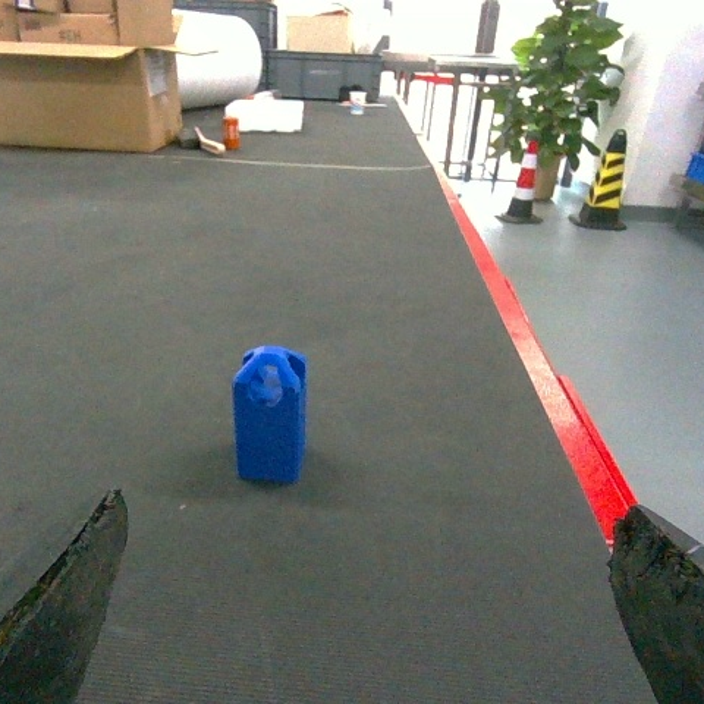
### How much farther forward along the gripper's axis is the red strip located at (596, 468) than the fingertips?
approximately 28 cm

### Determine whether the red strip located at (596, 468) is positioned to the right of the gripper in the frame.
yes

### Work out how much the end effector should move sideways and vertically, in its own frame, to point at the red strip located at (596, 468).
right 20 cm; down 22 cm

